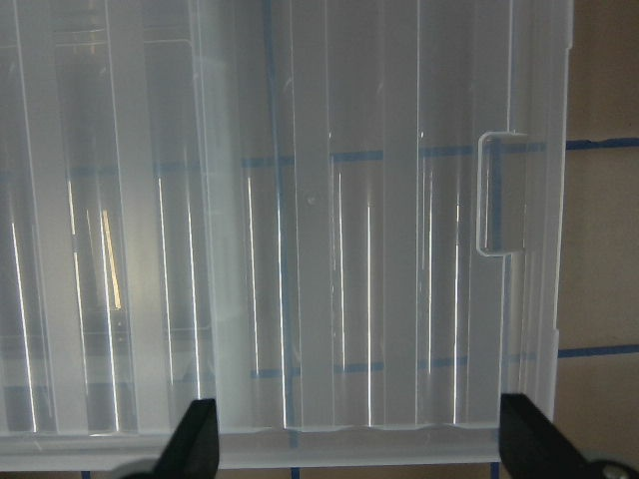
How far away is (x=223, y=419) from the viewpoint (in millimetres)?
499

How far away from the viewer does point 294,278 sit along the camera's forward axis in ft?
1.701

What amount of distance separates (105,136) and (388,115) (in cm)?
29.7

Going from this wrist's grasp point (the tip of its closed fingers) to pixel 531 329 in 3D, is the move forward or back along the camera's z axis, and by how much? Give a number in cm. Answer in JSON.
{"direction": "forward", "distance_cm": 18.2}

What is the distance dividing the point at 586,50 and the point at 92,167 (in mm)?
537

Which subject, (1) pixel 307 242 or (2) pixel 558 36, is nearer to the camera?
(2) pixel 558 36

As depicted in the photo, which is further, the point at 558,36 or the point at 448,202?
the point at 448,202

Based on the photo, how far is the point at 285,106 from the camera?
1.619 ft

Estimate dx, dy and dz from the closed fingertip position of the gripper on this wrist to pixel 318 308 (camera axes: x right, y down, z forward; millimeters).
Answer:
(-16, 21, 365)

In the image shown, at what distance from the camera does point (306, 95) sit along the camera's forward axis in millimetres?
493

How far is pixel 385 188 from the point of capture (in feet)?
1.672

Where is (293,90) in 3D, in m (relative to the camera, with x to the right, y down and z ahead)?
(-0.030, -0.158, 0.491)

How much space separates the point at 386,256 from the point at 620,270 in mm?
270

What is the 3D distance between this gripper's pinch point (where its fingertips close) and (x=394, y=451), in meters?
0.229

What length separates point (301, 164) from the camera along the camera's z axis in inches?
19.78

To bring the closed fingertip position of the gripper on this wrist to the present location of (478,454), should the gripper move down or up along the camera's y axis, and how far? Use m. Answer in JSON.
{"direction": "down", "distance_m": 0.105}

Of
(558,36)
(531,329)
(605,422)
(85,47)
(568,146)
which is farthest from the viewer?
(605,422)

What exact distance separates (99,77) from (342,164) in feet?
0.868

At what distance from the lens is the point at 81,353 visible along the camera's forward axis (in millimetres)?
507

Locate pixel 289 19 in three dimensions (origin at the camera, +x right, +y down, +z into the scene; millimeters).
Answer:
(-34, -228, 481)

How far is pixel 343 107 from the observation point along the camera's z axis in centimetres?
49.6

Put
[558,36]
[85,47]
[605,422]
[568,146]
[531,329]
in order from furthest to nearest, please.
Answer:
[605,422], [568,146], [85,47], [531,329], [558,36]

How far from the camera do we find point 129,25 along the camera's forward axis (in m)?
0.465

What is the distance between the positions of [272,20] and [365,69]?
109 millimetres

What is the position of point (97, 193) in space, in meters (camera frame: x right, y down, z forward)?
(-0.234, -0.049, 0.485)

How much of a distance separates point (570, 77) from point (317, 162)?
0.945ft
